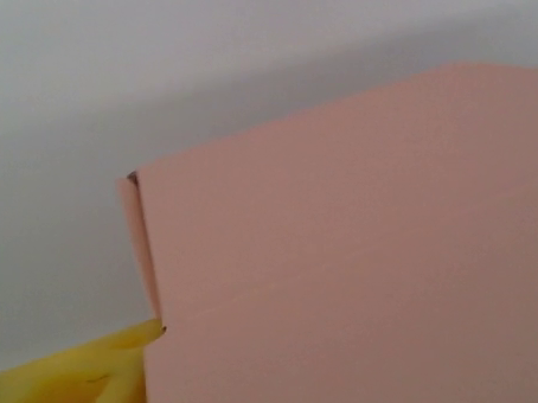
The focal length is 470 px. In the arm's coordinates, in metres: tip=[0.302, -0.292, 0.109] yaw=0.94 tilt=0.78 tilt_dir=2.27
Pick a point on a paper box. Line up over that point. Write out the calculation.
Paper box: at (409, 334)
Where the gripper would land: (219, 325)
Offset right in the image: about 0.010 m
Offset up in the image: about 0.003 m
Image right, in the arm's axes = (cos(yaw), sin(yaw)) = (cos(0.94), sin(0.94)) = (0.590, 0.808)
Image up, in the arm's axes = (-sin(yaw), cos(yaw)) = (-0.808, 0.590)
Move = offset right * image right + offset up * image up = 0.010 * (0.590, 0.808) + 0.003 * (-0.808, 0.590) = (0.003, 0.010) m
New position = tip + move = (0.302, -0.292) + (0.003, 0.010) = (0.305, -0.282) m
Length of the move = sqrt(0.003^2 + 0.010^2) = 0.010 m
Lined up to begin with (within 0.02 m)? 0.010 < 0.02, so yes
